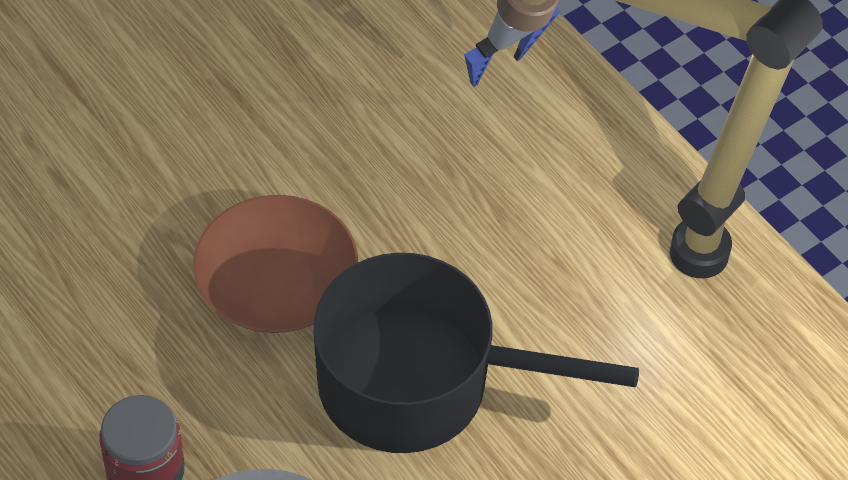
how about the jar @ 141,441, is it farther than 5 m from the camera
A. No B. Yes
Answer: A
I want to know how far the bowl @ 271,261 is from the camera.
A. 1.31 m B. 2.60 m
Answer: B
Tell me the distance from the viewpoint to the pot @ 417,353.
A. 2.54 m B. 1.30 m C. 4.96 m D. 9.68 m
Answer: A
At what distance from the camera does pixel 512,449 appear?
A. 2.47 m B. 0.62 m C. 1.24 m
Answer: A
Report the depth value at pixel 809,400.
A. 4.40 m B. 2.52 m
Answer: B
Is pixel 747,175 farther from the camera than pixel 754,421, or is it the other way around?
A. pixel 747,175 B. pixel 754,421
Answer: A
